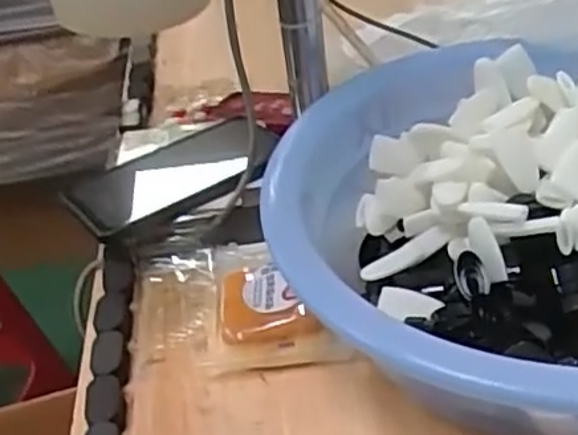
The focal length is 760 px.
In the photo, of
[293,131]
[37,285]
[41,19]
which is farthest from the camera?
[37,285]

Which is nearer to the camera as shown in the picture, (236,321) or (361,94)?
(236,321)

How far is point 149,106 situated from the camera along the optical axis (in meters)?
0.763

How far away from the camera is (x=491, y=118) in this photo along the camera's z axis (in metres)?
0.544

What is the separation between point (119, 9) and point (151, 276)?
7.24 inches

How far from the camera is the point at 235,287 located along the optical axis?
0.502 metres

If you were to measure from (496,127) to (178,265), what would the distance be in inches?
9.87

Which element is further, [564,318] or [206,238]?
[206,238]

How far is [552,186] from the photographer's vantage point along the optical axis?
1.622 ft

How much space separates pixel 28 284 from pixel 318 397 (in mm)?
1691

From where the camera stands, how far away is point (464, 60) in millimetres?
568

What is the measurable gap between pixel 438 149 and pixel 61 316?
1.679m

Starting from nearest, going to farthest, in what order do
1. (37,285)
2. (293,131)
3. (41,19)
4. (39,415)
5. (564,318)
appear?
(564,318)
(293,131)
(39,415)
(41,19)
(37,285)

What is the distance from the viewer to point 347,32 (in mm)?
588

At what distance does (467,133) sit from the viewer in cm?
54.1

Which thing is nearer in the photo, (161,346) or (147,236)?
(161,346)

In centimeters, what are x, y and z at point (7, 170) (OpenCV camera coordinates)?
(-53.3, -8.3, 159.4)

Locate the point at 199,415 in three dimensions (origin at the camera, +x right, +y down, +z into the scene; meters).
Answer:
(-0.054, 0.120, 0.465)

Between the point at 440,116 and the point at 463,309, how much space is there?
0.173 meters

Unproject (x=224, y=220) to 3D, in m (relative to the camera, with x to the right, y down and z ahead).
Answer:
(-0.045, 0.003, 0.575)

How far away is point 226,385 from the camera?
18.97 inches

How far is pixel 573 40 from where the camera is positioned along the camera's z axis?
1.768 feet

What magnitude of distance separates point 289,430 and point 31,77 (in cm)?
117.9
